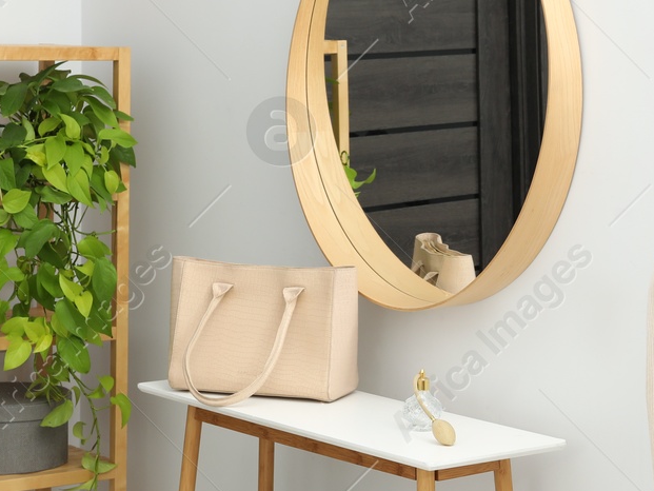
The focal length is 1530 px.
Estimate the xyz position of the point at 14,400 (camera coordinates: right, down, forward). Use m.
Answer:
(-0.66, 0.33, 3.35)

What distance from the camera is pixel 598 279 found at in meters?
2.36

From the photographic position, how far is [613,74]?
2330 millimetres

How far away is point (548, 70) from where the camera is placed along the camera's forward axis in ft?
7.83

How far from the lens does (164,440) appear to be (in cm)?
346

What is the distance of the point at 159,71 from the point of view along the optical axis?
3451mm

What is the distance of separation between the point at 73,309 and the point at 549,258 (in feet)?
3.76

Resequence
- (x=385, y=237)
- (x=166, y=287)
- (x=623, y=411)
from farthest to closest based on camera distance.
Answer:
(x=166, y=287) > (x=385, y=237) > (x=623, y=411)

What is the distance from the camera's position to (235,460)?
3246 mm

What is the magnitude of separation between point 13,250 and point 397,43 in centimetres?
105

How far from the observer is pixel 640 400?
2288 mm

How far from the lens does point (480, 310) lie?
8.54ft

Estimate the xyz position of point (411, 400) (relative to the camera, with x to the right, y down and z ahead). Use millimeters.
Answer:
(134, 249, 2448)

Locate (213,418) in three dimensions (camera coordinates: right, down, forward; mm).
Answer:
(-204, 312, 2784)

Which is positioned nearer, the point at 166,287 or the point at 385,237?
the point at 385,237

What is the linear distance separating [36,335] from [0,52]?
1.89 ft

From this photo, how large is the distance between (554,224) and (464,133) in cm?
24

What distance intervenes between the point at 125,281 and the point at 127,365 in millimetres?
216

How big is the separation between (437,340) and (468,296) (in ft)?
0.59

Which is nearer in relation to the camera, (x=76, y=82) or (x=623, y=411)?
(x=623, y=411)

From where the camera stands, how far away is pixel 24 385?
11.4 ft

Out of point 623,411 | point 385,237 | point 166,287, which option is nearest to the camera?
point 623,411
